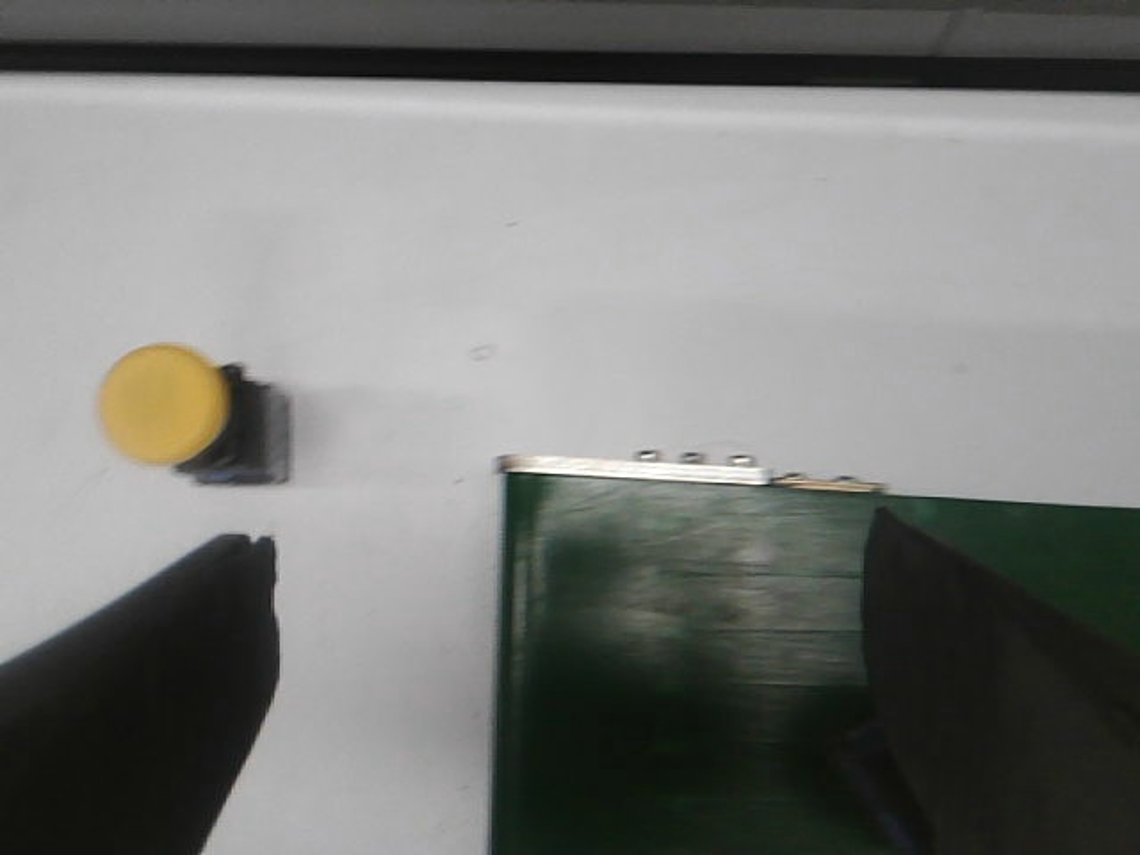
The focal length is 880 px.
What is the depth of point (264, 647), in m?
0.110
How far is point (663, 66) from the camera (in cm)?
36.0
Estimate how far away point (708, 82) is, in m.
0.362
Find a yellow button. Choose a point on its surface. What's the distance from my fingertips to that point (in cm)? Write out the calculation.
Where the fingertips would meet: pixel (568, 641), depth: about 11.6 cm
Yellow button: pixel (164, 399), depth: about 26.1 cm
Forward = object depth - fingertip depth = 26.1 - 11.6 = 14.5 cm
Right of the fingertips: about -12.0 cm
Down from the fingertips: about -3.1 cm
Distance = sqrt(forward^2 + right^2 + down^2) = sqrt(14.5^2 + (-12.0)^2 + (-3.1)^2) = 19.1 cm
